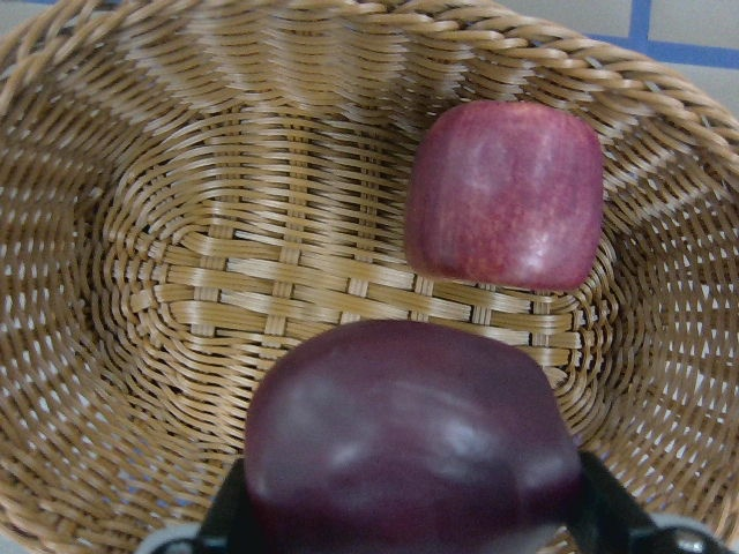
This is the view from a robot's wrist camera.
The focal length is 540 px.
State the distance between the gripper fingertips and the basket seen at (x=206, y=156). No need to be exact.
6 inches.
the maroon apple seen at (x=504, y=208) relative to the jaws, all three axes please
No need to be exact.
Right 1 inch, up 3 inches, forward 1 inch.
